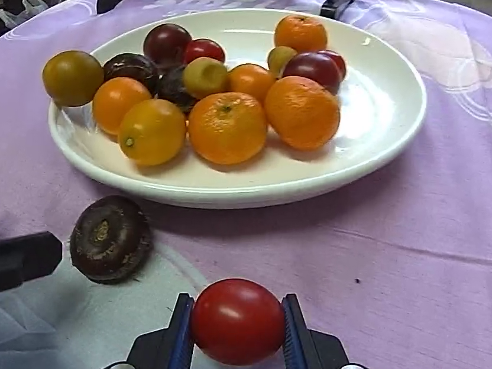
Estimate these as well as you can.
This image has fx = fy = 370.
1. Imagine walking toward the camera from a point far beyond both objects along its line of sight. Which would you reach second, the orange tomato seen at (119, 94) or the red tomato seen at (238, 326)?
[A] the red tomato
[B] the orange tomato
[A]
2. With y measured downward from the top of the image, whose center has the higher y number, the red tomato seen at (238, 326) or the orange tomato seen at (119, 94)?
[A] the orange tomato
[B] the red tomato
[B]
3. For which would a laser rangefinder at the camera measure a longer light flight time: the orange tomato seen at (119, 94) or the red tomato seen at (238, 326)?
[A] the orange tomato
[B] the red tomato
[A]
